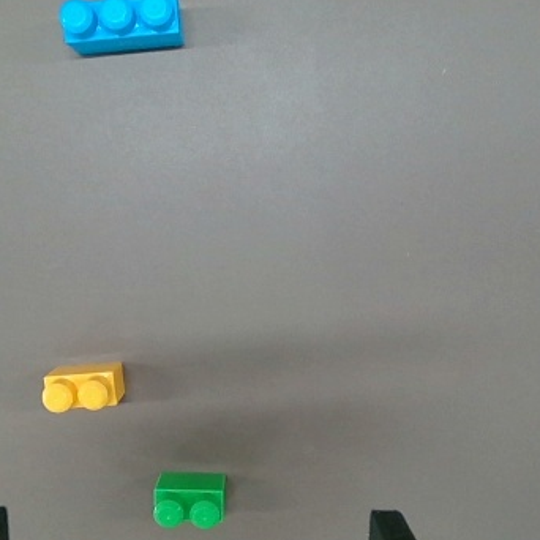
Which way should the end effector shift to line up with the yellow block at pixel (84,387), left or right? left
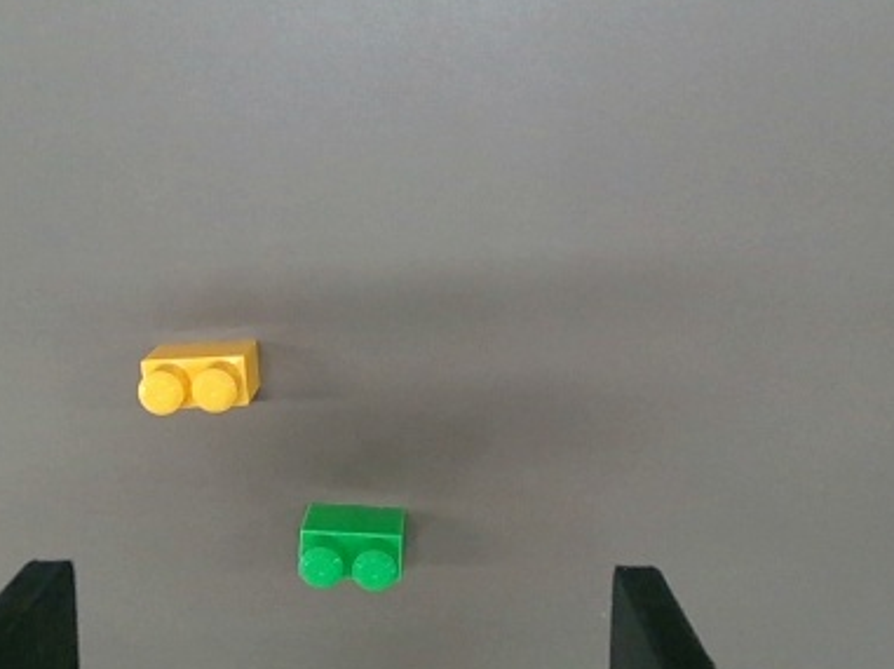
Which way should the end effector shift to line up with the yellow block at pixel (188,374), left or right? left
